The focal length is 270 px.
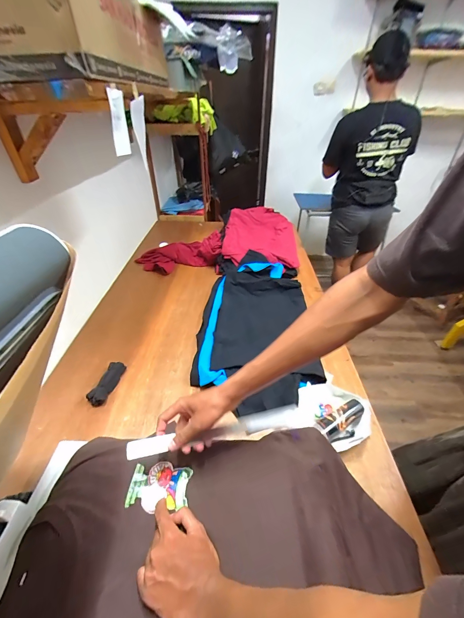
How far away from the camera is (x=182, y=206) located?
1.804m

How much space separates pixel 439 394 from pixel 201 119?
2.208 m

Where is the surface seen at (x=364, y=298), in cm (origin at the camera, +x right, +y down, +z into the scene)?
(18.5, -1.5, 37.6)

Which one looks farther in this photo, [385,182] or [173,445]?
[385,182]

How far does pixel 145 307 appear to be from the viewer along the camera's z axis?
1.001m

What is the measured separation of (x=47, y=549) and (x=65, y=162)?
2.839ft

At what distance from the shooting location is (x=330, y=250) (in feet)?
6.791

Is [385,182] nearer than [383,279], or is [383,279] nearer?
[383,279]

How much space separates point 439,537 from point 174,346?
0.739m

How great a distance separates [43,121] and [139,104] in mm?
214

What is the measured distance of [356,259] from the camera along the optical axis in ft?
6.846

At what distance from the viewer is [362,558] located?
46.2 centimetres

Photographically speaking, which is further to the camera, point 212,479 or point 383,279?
point 212,479

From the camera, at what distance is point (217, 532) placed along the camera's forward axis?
0.424 m

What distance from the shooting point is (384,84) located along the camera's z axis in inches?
57.89

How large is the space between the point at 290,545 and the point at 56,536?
14.11 inches

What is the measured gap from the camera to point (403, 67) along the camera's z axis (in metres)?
1.458

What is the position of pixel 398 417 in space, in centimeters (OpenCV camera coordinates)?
(95.1, 62.3, 153.9)

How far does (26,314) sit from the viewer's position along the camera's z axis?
0.230m

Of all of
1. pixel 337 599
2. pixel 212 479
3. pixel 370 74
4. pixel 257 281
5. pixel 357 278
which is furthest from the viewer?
pixel 370 74

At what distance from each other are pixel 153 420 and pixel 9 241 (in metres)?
0.563

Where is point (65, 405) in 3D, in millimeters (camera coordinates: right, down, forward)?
(-434, 251, 702)

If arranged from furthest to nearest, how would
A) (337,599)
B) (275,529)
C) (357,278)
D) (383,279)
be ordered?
(275,529)
(357,278)
(383,279)
(337,599)
